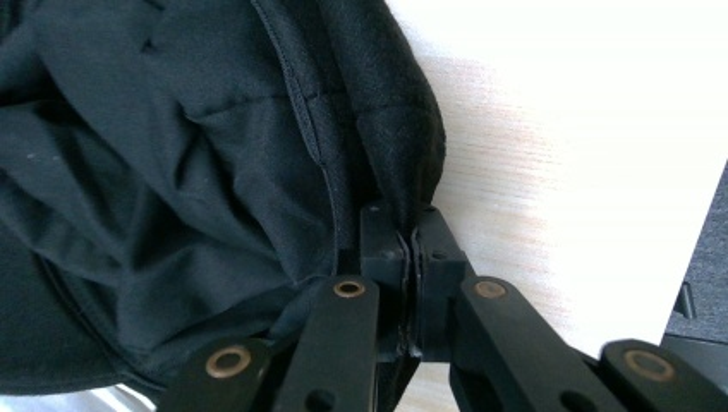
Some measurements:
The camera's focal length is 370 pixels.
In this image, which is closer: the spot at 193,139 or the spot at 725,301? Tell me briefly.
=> the spot at 193,139
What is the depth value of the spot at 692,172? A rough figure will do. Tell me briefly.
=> About 5 inches from the camera.
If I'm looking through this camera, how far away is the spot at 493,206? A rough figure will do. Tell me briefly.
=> Approximately 6 inches.
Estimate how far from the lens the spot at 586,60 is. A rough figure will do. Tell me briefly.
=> Around 5 inches.
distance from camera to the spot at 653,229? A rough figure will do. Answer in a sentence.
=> I'd estimate 5 inches.
